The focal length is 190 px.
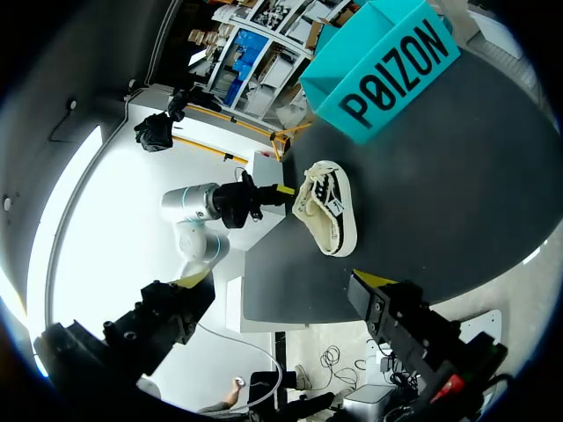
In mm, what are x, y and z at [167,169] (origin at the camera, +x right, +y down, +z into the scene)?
(-1315, -455, 1773)

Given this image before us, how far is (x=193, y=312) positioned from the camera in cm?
8.2

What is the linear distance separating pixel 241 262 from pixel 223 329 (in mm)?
711

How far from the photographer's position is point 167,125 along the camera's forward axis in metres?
1.271

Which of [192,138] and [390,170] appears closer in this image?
[390,170]

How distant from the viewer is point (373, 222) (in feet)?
1.110

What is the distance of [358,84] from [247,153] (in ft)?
7.929

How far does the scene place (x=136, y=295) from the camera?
109.7 cm

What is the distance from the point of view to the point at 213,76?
174.3cm

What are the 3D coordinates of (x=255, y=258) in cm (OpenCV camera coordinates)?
(-12.5, 22.3, 80.6)

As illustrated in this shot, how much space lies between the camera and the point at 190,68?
2918 mm

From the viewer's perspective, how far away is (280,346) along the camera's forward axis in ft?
4.951

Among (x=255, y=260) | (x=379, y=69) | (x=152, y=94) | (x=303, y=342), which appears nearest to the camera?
(x=379, y=69)

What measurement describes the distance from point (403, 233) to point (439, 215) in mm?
75

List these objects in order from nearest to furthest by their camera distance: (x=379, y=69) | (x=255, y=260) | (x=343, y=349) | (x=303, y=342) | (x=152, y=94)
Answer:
(x=379, y=69) < (x=255, y=260) < (x=343, y=349) < (x=303, y=342) < (x=152, y=94)

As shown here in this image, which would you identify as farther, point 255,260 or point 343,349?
point 343,349

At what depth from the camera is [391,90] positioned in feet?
0.904

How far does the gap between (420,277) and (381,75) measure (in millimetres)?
370

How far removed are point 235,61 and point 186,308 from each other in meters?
2.656

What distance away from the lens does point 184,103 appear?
1.659 metres

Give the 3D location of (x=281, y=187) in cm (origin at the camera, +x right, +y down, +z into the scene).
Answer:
(-0.3, -4.8, 40.7)

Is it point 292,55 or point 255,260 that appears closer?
point 255,260

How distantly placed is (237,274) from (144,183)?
1398 mm
